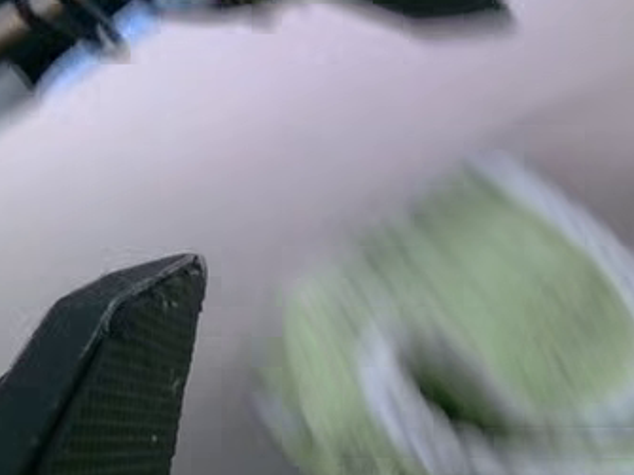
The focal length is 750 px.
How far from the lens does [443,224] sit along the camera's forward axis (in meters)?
0.291

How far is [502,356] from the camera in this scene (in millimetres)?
233

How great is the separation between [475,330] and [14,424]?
0.647 ft

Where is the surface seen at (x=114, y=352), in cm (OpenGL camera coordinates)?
(-2.0, -1.1, -7.6)

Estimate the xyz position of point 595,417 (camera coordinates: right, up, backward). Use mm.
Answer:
(78, -50, -203)

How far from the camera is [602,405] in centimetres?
20.4

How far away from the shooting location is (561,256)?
0.837 ft

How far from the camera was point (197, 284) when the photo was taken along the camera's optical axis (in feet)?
0.336

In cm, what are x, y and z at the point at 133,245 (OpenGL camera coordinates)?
(-9.6, -0.4, -40.8)

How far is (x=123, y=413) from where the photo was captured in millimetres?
78

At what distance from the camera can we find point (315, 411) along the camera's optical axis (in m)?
0.257

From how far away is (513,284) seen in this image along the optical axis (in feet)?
0.834

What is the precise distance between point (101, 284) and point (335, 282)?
0.689ft

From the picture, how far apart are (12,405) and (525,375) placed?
183mm

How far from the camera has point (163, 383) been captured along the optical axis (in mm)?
91
